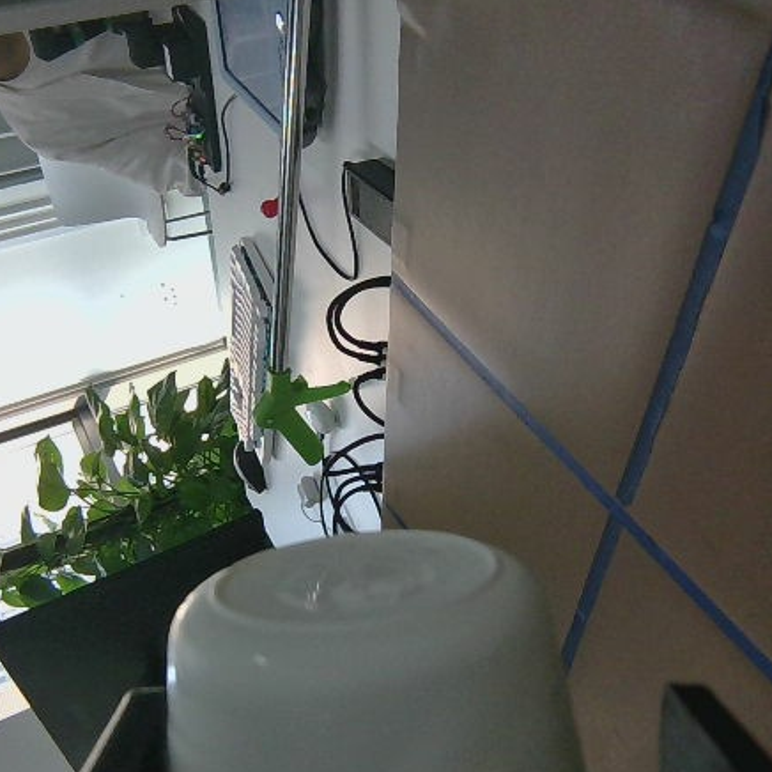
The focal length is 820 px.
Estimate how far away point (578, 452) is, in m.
0.444
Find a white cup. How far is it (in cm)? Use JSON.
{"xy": [365, 684], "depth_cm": 11.4}
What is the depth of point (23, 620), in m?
0.865
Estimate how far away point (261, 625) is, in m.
0.123
